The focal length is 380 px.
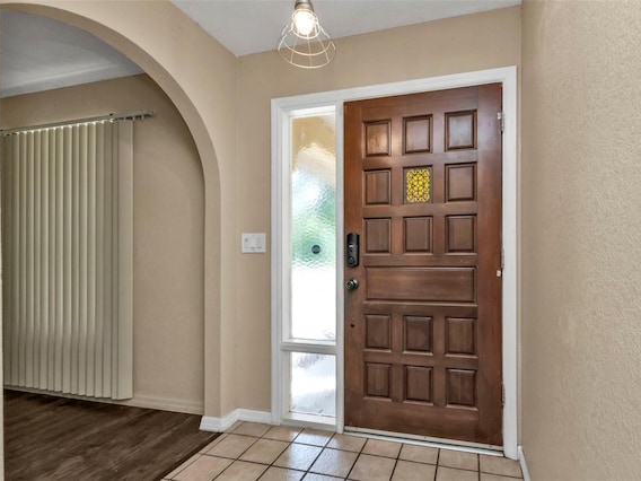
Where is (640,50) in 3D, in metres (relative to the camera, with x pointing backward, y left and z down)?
(-0.64, -0.55, -0.33)

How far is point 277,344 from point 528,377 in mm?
1517

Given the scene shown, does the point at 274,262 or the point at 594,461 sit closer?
the point at 594,461

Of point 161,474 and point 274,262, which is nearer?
point 161,474

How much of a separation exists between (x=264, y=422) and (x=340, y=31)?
263 centimetres

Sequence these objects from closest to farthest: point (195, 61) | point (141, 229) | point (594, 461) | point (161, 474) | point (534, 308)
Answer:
point (594, 461), point (534, 308), point (161, 474), point (195, 61), point (141, 229)

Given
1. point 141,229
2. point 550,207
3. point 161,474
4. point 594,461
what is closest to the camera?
point 594,461

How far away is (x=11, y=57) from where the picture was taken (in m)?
2.87

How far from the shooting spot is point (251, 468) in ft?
6.82

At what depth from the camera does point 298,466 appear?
2076 millimetres

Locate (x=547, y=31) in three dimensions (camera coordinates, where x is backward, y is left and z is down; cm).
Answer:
(-140, -85, -78)

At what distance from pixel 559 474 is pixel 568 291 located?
24.4 inches

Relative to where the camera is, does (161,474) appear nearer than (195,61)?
Yes

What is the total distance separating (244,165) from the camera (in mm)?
2756

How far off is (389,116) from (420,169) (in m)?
0.39

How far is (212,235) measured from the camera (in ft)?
8.59

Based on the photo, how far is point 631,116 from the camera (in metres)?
0.67

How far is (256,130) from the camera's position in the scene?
107 inches

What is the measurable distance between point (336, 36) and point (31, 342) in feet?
11.0

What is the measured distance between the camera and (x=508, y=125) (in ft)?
7.01

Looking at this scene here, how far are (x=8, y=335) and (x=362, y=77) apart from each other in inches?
139

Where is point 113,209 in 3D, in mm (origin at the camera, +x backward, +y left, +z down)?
(-2991, 1580, -238)

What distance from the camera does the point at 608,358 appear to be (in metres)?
0.79
